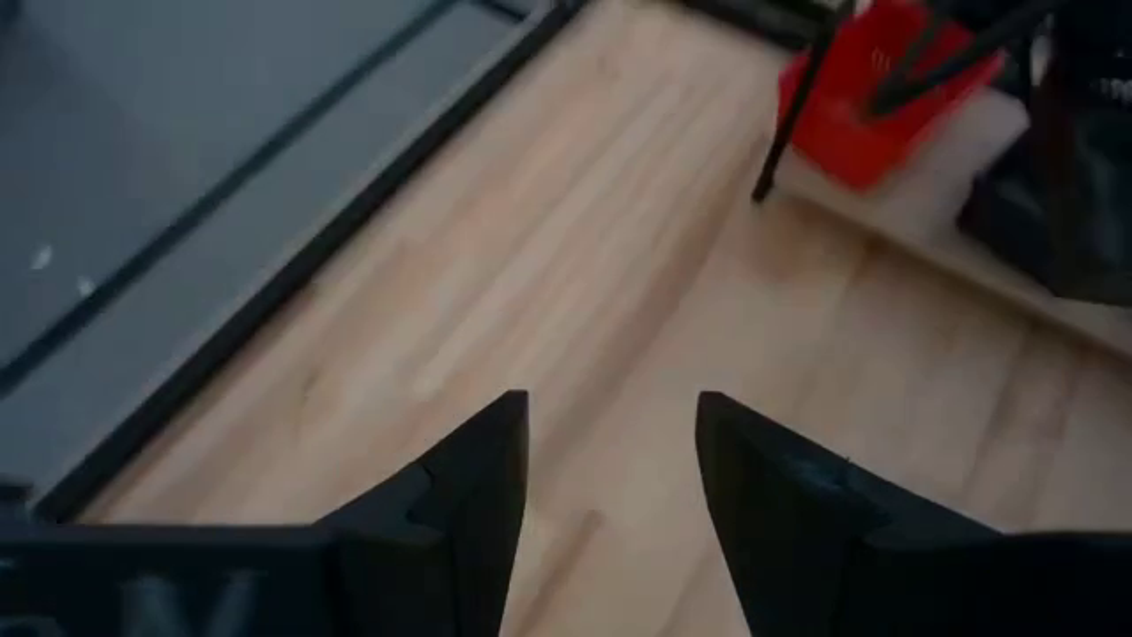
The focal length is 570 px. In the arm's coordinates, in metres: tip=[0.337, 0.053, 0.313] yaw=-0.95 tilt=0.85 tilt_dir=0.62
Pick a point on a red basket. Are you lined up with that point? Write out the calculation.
Red basket: at (855, 147)
Where the gripper would land if lowered vertically: (585, 579)
Offset right in the image: about 0.211 m
Offset up in the image: about 0.298 m
Image right, in the arm's axes = (cos(yaw), sin(yaw)) = (cos(-0.95), sin(-0.95)) = (0.582, -0.813)
Image up, in the arm's axes = (-sin(yaw), cos(yaw)) = (0.813, 0.582)
Move = offset right * image right + offset up * image up = 0.211 * (0.582, -0.813) + 0.298 * (0.813, 0.582) = (0.365, 0.002) m
Target = tip + move = (0.337, 0.053) + (0.365, 0.002) = (0.702, 0.055) m
Distance to move = sqrt(0.365^2 + 0.002^2) = 0.365 m
Lined up (within 0.02 m)? 0.365 >= 0.02, so no
